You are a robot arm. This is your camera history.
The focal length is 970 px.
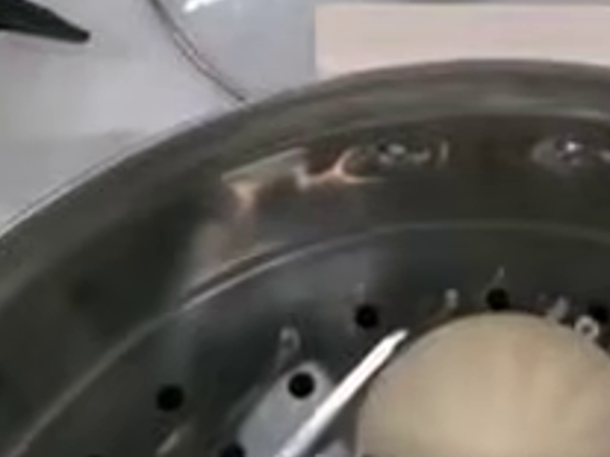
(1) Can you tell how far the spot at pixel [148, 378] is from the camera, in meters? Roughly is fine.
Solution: 0.24 m
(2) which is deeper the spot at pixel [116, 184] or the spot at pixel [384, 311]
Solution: the spot at pixel [384, 311]
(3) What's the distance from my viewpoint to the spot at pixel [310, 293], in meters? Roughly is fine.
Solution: 0.24 m
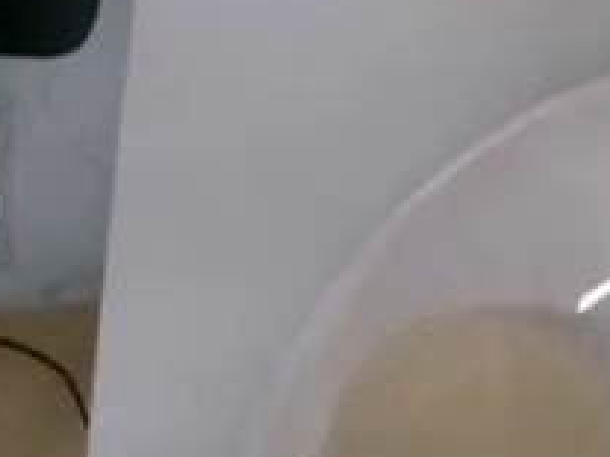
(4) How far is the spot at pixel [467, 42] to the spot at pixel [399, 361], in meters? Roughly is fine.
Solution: 0.10 m
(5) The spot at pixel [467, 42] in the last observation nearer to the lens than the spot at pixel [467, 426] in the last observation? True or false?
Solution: false
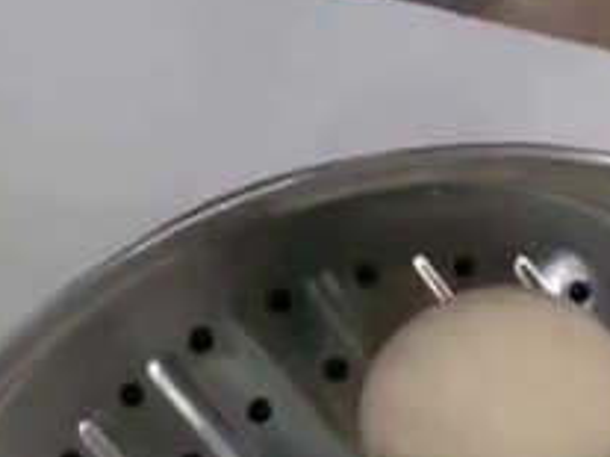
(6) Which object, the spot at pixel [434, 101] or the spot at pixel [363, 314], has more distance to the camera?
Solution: the spot at pixel [434, 101]
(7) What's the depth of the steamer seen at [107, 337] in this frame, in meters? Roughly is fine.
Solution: 0.25 m
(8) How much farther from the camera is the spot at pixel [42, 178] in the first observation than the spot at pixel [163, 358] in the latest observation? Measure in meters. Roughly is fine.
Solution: 0.18 m
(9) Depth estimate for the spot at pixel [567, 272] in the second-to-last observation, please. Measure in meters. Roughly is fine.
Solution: 0.25 m
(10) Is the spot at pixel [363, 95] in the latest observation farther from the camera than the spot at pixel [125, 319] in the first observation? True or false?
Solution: true
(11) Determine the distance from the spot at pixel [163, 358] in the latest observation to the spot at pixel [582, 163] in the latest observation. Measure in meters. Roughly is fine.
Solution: 0.12 m
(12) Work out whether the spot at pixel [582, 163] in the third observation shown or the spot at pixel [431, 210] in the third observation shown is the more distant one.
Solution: the spot at pixel [431, 210] in the third observation shown
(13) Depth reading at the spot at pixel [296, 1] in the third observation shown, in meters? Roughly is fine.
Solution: 0.41 m
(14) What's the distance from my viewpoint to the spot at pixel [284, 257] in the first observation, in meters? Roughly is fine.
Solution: 0.23 m
